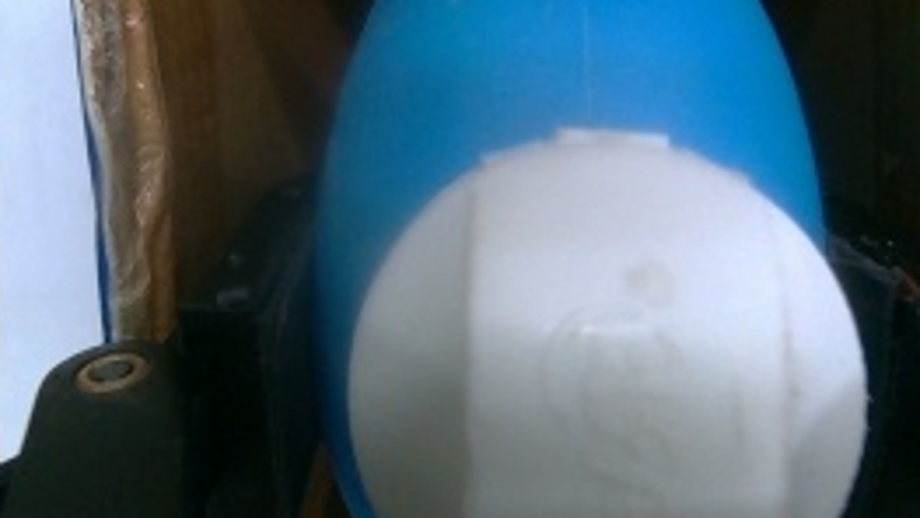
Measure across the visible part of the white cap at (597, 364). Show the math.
Real span ≈ 4.1 cm
Opposite edges: (351, 364), (862, 364)
Apparent span = 862 - 351 = 511 px
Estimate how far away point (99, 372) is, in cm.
6.6
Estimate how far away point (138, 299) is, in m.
0.07
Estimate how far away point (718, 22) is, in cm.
7.7
